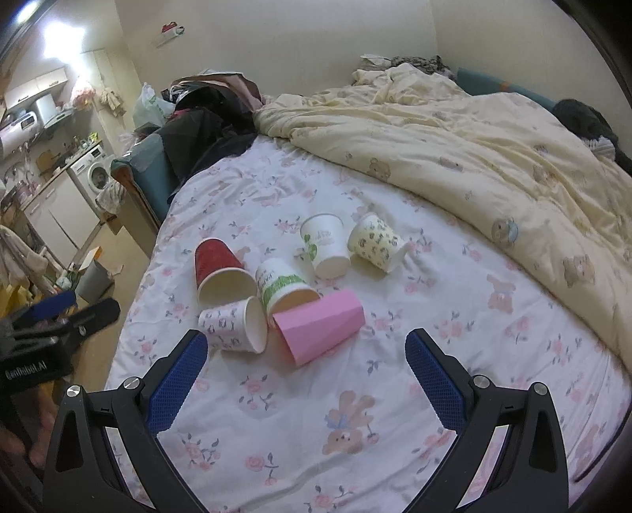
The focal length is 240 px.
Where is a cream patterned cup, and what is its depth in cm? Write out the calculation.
Pixel: (375, 243)
Opposite edges: (366, 260), (390, 226)
Size in the image = sqrt((390 - 366)^2 + (260 - 226)^2) = 42 px
Actual size: about 6.0 cm
Distance from the camera = focal length * actual size / size in the image = 240 * 6.0 / 42 = 34.3 cm
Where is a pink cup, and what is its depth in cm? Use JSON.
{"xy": [320, 326], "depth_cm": 25.3}
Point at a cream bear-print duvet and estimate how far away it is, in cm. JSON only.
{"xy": [494, 150], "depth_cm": 40.9}
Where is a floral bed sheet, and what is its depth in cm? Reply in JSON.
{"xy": [300, 426], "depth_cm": 22.2}
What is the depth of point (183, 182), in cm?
63.0
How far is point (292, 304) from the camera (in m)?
0.278
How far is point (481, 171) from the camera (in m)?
0.364
